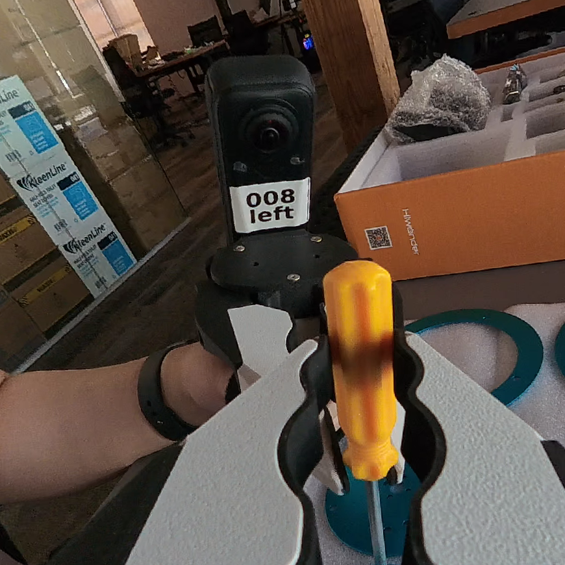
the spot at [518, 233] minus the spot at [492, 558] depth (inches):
13
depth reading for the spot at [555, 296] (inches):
14
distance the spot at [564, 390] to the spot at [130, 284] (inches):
120
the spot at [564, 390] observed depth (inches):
11
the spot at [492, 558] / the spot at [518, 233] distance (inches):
15
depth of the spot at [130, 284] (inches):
125
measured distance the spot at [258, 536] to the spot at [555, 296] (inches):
14
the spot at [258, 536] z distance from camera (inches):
3
